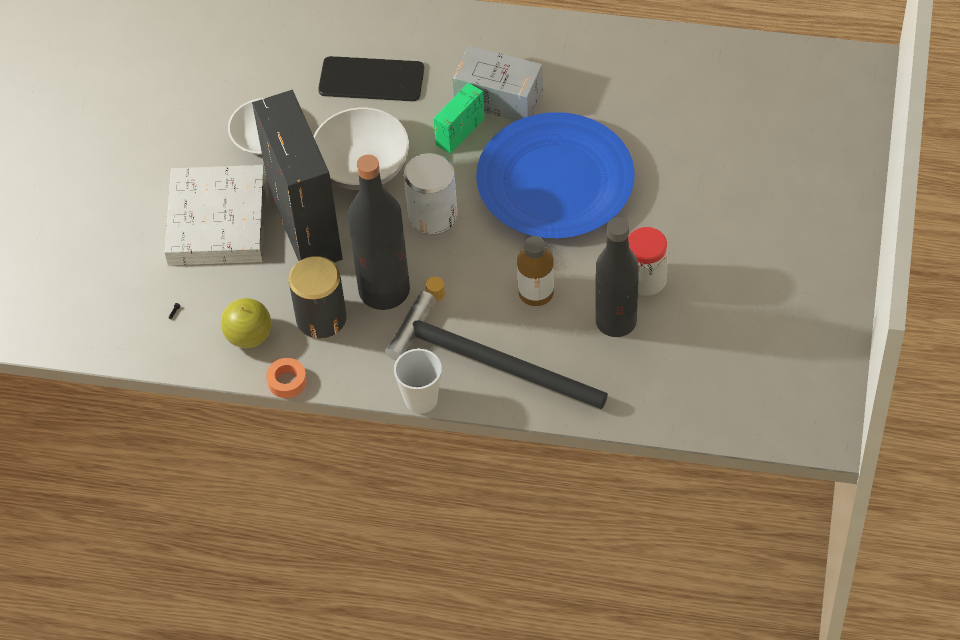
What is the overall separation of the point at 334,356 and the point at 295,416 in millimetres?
899

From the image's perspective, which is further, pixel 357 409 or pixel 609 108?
pixel 609 108

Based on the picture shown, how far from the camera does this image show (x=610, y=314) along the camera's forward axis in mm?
3241

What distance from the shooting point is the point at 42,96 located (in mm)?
3580

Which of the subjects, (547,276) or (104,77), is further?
(104,77)

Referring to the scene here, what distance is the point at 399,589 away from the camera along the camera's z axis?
3.96 metres

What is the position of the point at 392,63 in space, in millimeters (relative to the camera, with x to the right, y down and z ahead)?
(-137, -403, 3579)

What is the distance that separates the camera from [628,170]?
343.0 centimetres

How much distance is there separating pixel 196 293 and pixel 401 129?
1.320 feet

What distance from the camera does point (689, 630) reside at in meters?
3.90

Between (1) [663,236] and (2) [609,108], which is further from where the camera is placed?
(2) [609,108]

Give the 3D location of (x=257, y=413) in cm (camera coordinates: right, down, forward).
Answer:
(-40.8, 17.1, 417.5)

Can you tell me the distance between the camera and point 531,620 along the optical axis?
3.92 meters

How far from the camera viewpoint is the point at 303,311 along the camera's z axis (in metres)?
3.25

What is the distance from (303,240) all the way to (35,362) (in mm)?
426

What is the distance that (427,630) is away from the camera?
154.25 inches

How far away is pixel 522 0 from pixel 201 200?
147.2cm

